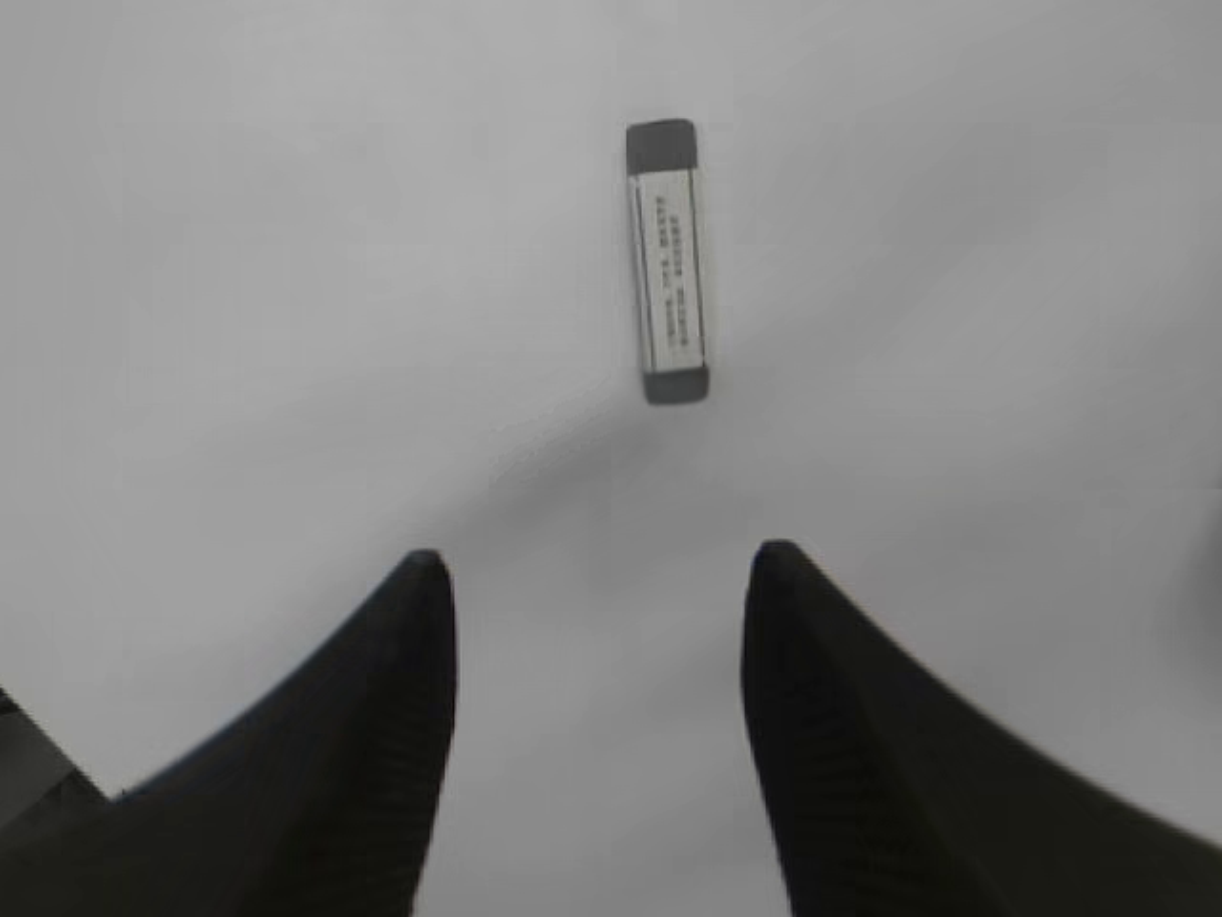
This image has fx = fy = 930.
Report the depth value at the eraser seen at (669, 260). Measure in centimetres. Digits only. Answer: 20.5
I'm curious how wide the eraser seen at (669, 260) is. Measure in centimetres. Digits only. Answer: 1.6
